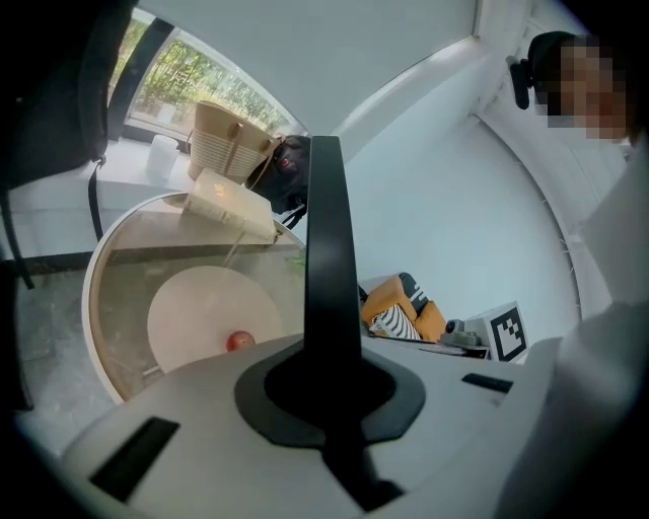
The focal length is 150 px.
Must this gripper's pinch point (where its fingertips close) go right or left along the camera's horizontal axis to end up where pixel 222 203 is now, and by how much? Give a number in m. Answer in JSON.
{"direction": "left", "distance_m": 0.243}

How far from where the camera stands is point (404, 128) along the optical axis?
3.115 ft

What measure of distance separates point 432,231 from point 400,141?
1064 millimetres

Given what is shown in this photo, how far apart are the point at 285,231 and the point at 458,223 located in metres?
1.957

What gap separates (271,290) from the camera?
0.631 m

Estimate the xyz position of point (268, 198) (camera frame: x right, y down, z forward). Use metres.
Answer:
(-0.251, -0.271, 0.653)

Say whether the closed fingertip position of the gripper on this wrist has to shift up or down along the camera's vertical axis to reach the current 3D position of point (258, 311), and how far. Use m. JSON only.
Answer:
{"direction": "down", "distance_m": 0.156}

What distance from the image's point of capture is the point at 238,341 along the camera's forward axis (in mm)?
358

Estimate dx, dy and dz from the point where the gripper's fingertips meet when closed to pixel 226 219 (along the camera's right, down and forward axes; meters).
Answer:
(-0.235, -0.143, 0.212)

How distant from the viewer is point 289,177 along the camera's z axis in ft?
1.912

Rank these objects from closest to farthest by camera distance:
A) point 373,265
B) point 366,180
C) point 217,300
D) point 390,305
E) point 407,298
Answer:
1. point 217,300
2. point 390,305
3. point 366,180
4. point 407,298
5. point 373,265

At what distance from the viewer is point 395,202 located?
5.622 ft

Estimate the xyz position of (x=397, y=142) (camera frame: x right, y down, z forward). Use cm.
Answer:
(63.8, -100.5, 108.2)

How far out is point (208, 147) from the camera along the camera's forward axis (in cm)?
36.6

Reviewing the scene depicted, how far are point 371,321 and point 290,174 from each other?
1210mm

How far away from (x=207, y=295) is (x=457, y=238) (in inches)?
88.06

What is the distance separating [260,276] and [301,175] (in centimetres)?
45.4

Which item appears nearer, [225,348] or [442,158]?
[225,348]

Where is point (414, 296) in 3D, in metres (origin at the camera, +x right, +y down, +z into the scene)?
(1.073, 0.461, 1.644)

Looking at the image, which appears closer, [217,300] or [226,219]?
[226,219]

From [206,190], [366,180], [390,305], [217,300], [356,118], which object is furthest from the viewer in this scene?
[366,180]

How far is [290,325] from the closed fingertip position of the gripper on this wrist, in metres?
0.551

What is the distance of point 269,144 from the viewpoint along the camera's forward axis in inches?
19.99

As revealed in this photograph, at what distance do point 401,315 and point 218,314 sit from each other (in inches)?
57.81

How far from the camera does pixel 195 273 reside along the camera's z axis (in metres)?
0.440

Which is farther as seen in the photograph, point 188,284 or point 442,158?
point 442,158

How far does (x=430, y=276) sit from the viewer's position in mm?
1628
